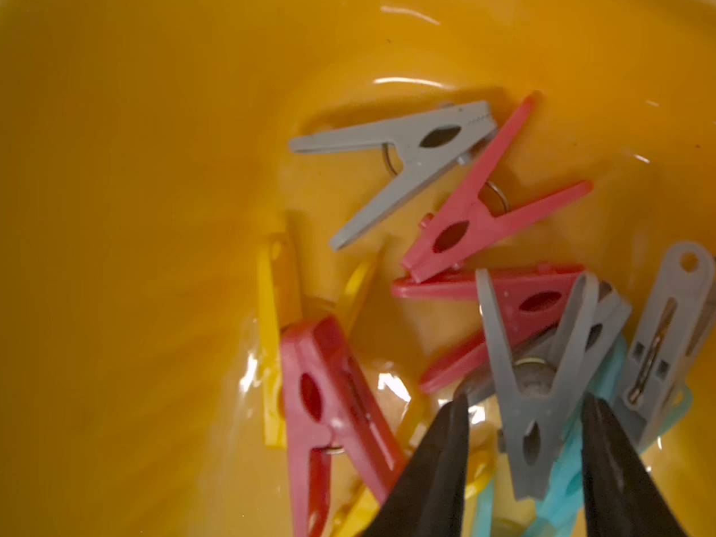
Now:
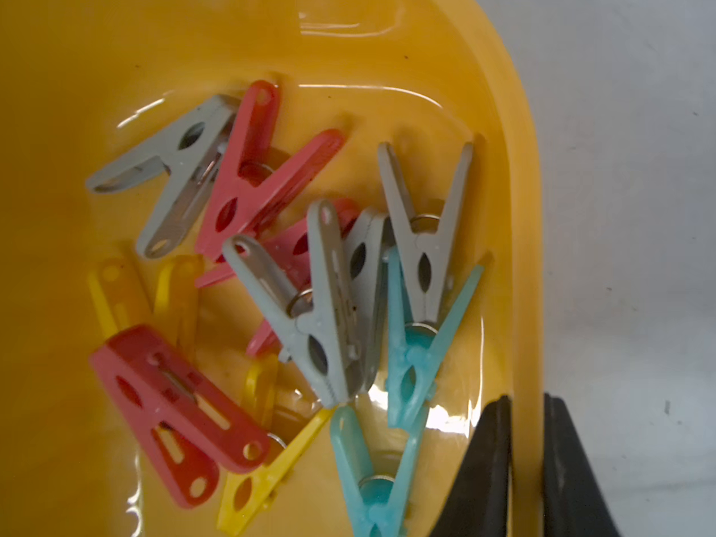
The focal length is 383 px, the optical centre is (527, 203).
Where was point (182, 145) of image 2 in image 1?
moved
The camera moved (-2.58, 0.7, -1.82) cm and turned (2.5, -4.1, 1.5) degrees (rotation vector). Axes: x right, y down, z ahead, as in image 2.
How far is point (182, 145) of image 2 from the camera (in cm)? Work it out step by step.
Same point in image 1: it moved, so can't triangulate
Estimated depth: about 12.7 cm
